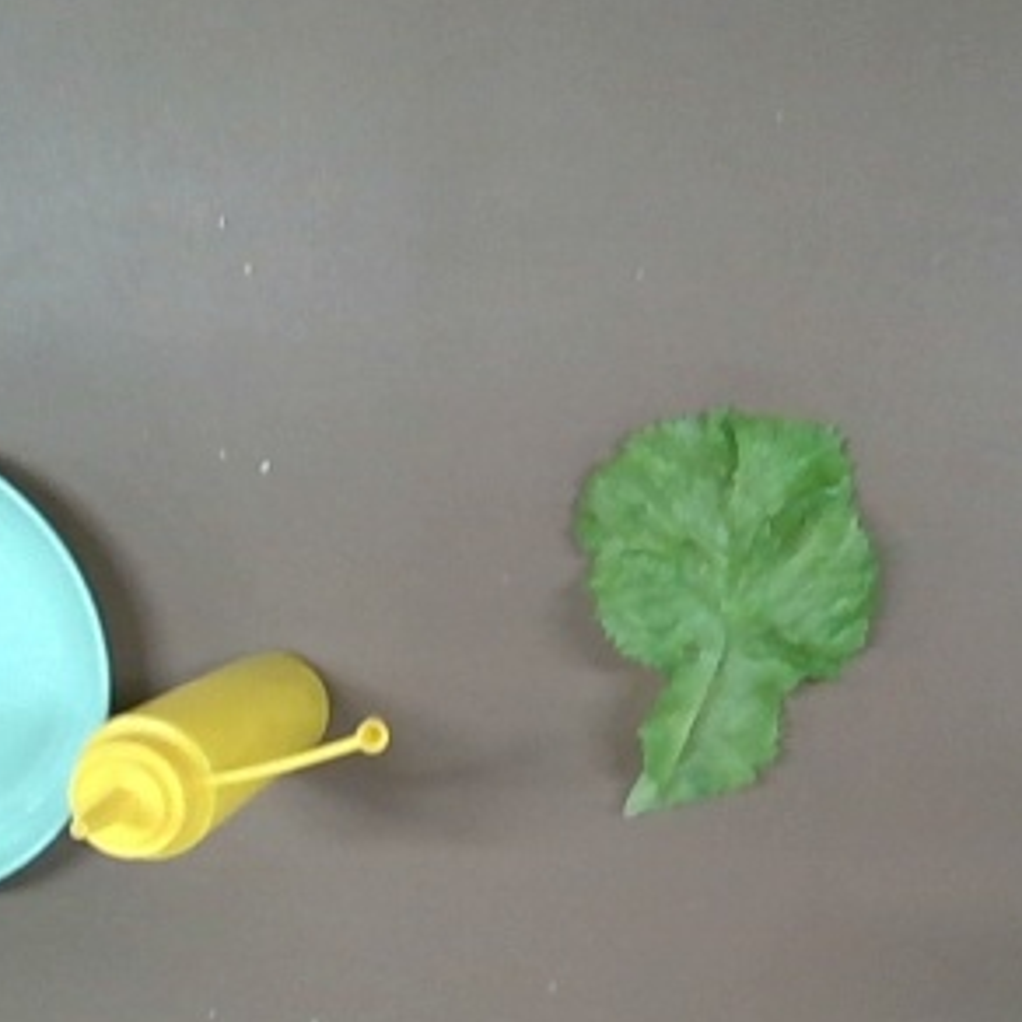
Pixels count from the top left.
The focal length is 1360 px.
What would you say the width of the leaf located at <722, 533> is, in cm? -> About 10.8 cm.
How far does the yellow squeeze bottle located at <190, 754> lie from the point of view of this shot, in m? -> It's 0.434 m away.
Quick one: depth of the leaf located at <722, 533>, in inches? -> I'd estimate 21.0 in.
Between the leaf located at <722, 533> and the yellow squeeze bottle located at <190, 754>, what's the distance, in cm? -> I'd say 21.9 cm.
